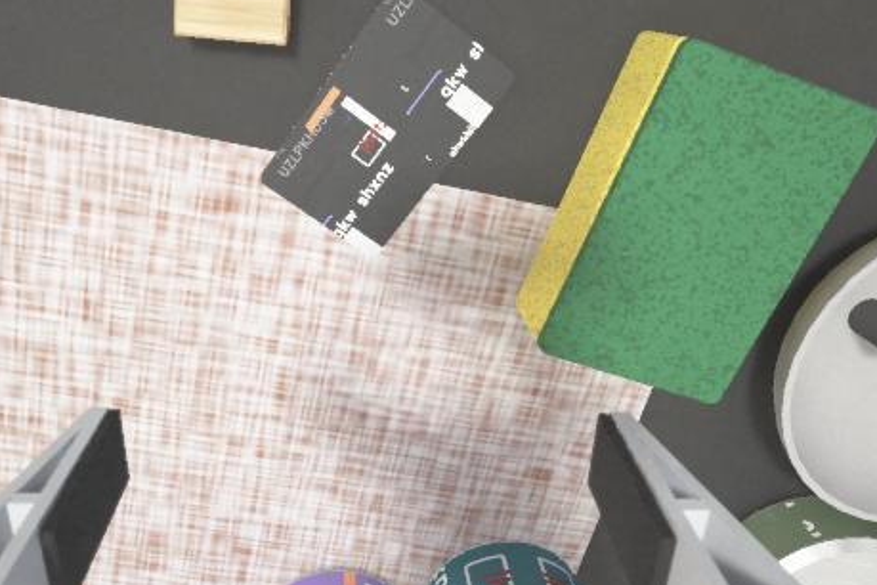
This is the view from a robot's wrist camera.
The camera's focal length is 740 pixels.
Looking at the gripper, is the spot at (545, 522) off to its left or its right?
right
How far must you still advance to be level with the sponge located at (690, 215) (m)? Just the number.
0.141
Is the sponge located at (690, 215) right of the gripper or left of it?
right
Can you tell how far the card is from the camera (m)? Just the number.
0.267
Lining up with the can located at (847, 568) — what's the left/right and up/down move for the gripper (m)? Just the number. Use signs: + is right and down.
[0.204, 0.170]
